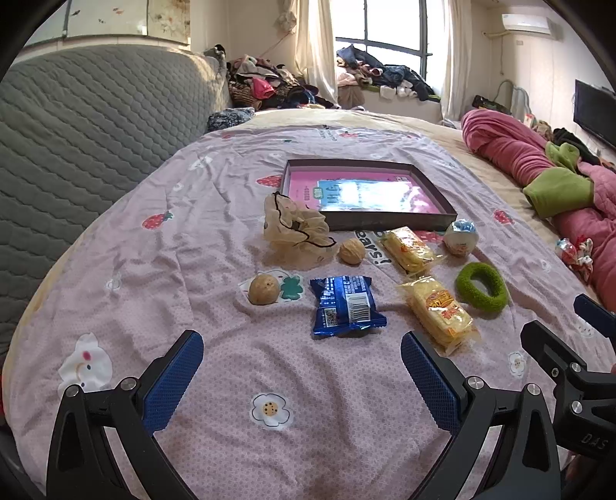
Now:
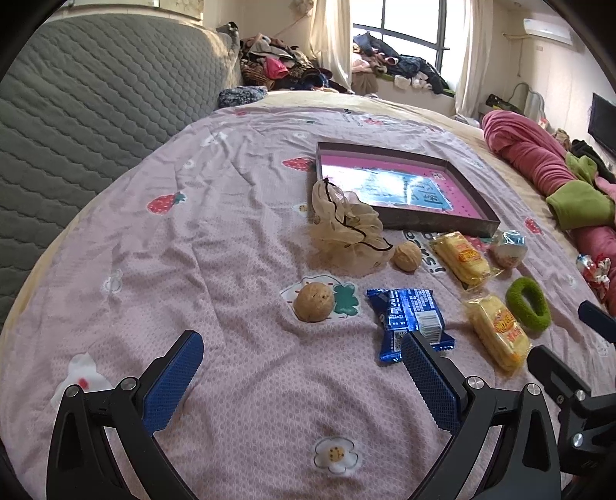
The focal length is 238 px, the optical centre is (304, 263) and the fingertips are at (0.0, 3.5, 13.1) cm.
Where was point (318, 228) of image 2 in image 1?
[268, 232]
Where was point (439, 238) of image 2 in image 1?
[387, 234]
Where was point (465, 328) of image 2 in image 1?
[403, 310]
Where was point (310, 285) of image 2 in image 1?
[258, 276]
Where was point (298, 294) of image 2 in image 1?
[251, 284]
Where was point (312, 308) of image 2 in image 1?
[259, 293]
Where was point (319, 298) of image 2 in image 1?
[264, 285]
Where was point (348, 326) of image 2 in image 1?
[288, 307]
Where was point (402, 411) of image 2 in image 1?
[326, 375]
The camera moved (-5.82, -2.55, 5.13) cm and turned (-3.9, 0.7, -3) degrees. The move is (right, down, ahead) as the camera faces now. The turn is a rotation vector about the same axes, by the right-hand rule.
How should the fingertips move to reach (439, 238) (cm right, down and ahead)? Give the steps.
Match in image 1: (387, 234)
Lens distortion: too large to triangulate
Depth ≈ 26.9 cm
Right of the camera ≈ 17.3 cm
Down from the camera ≈ -3.2 cm
Offset = (right, down, depth) − fingertips = (17.3, -3.2, 26.9) − (0.0, 3.5, 13.1) = (17.3, -6.7, 13.8) cm
Between the fingers? no
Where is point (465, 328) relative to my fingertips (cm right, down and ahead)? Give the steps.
Match in image 1: (403, 310)
Lens distortion: too large to triangulate
Depth ≈ 19.1 cm
Right of the camera ≈ 16.0 cm
Down from the camera ≈ 6.5 cm
Offset = (right, down, depth) − fingertips = (16.0, 6.5, 19.1) − (0.0, 3.5, 13.1) = (16.0, 3.0, 6.0) cm
Between the fingers? no
